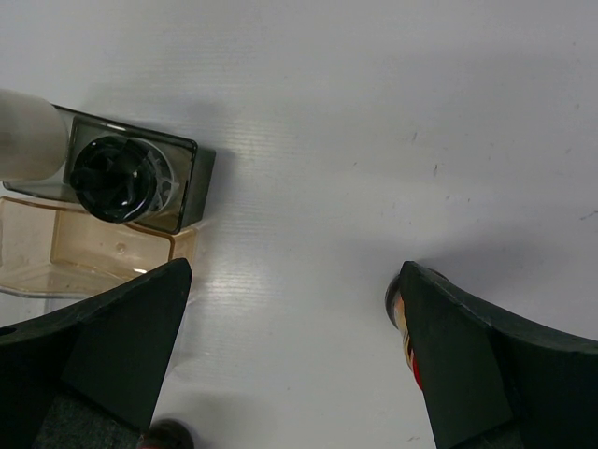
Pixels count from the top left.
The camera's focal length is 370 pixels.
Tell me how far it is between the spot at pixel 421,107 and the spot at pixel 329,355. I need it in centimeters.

26.1 cm.

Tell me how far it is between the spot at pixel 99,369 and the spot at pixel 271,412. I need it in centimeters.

34.5 cm.

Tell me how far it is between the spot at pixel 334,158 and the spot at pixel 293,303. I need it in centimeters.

15.0 cm.

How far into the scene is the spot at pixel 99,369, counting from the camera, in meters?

0.088 m.

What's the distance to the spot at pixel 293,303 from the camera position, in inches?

14.7 in.

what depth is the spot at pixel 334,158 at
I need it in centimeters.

35.4 cm.

